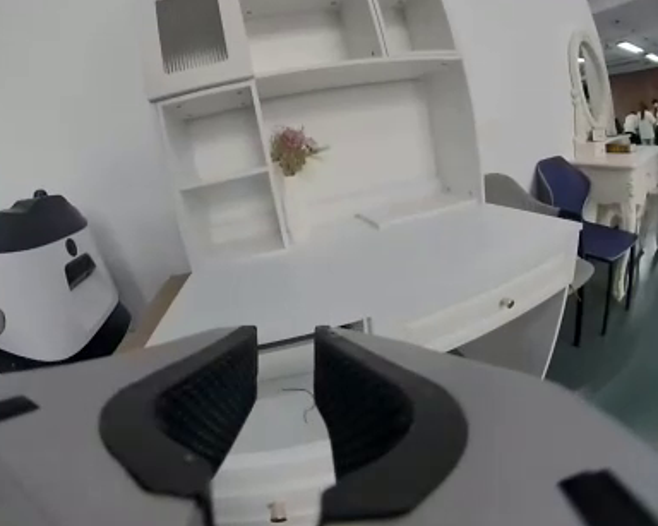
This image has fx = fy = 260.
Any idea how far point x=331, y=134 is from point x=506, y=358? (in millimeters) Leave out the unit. 1054
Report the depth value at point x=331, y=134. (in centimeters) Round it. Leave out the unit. 89
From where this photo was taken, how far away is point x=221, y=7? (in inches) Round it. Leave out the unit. 17
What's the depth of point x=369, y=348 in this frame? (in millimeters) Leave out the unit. 99
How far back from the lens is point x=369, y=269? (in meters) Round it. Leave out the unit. 0.58
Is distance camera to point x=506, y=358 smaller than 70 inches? Yes
